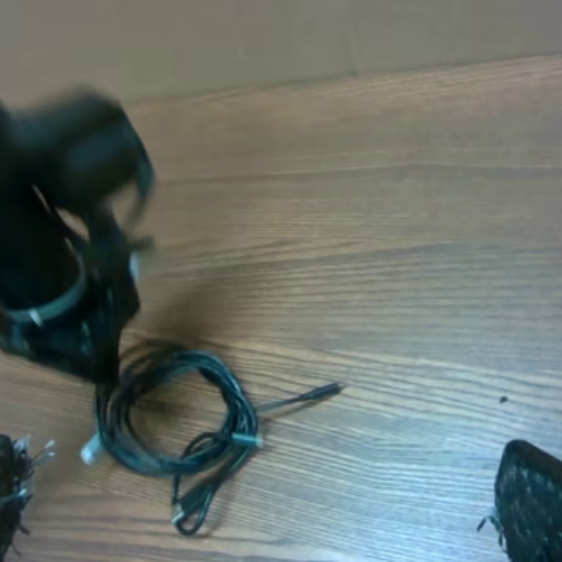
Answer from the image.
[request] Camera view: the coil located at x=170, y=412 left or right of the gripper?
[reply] I'm going with left.
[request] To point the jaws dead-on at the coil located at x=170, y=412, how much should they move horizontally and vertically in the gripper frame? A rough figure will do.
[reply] The gripper should go 10 centimeters left and 25 centimeters down.
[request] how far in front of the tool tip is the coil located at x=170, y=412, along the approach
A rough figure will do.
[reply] Approx. 32 centimeters.
